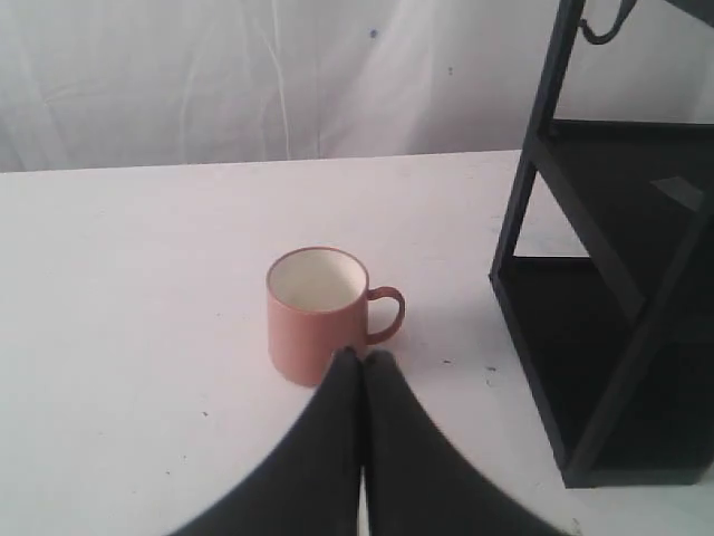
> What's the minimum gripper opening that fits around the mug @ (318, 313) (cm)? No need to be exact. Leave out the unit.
10
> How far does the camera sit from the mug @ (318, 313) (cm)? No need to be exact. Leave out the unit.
40
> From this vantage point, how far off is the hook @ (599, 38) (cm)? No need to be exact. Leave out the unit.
35
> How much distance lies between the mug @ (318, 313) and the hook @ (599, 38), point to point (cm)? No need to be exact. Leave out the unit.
26
